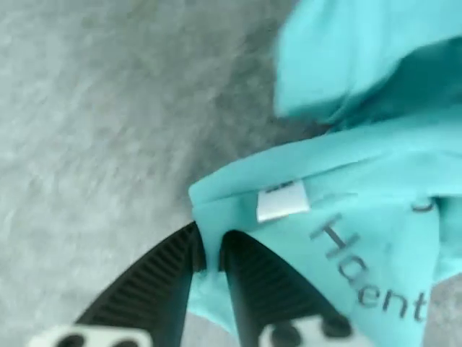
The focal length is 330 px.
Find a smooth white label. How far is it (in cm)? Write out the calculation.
Pixel: (282, 202)
Edges: (256, 207), (306, 195)
Apparent size = sqrt((306 - 256)^2 + (207 - 195)^2) = 51 px
Real size: about 2.0 cm
Distance from the camera = focal length * real size / apparent size = 330 * 2.0 / 51 = 12.9 cm
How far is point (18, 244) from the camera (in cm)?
19.8
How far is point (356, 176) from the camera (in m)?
0.13
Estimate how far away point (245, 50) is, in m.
0.16
